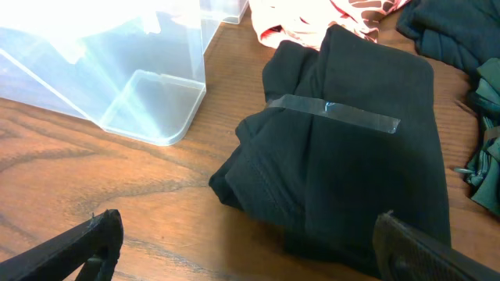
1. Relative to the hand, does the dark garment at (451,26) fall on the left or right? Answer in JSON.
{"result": "right"}
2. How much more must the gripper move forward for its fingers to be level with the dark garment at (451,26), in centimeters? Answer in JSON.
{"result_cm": 18.2}
